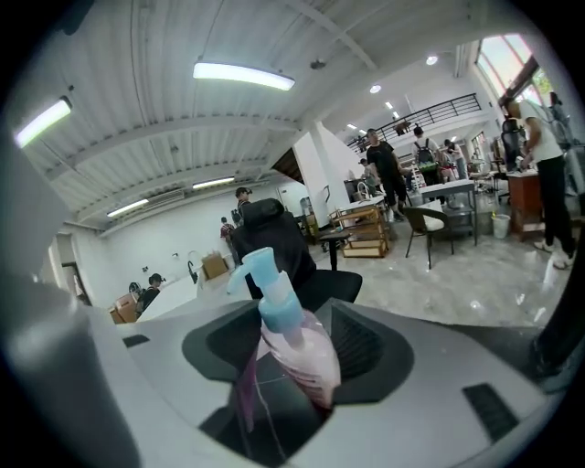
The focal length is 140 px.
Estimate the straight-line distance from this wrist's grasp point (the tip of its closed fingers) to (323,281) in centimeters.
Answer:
92.1

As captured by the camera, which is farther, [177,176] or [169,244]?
[169,244]

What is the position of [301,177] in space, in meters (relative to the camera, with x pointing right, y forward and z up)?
(0.204, 4.821, 2.094)

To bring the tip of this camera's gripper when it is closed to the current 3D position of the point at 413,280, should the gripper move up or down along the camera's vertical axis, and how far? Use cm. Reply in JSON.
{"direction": "down", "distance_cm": 39.6}

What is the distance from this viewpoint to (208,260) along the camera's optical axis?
12.402 ft

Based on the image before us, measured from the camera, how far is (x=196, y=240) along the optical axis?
3892 millimetres

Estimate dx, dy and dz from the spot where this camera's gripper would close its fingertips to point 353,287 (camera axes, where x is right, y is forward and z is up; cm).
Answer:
(36.1, 67.8, -26.9)

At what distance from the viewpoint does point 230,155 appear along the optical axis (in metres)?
3.114

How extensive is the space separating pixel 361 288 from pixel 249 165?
410.7cm

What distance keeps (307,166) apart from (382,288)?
3.181 m

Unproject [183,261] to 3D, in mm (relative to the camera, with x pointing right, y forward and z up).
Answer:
(-3599, 3676, -858)

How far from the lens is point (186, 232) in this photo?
3.721m

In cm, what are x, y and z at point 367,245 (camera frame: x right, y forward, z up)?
(113.9, 203.1, -16.2)

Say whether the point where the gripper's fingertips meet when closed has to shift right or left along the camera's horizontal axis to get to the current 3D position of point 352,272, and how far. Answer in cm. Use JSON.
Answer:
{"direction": "right", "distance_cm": 40.4}

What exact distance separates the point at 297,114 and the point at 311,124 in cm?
38.5

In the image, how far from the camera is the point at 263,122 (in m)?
2.139

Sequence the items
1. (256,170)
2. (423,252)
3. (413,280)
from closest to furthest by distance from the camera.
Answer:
(413,280), (423,252), (256,170)

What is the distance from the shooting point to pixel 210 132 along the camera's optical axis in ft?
6.567

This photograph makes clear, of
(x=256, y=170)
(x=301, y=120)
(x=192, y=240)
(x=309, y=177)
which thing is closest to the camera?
(x=301, y=120)

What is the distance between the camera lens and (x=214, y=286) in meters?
2.946

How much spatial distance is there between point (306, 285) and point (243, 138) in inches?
128.53

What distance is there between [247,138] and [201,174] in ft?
4.919

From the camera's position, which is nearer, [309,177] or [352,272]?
[352,272]

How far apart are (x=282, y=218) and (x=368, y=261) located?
1414 millimetres

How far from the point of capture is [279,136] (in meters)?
3.060

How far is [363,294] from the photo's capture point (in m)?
1.255

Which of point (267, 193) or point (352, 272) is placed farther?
point (267, 193)
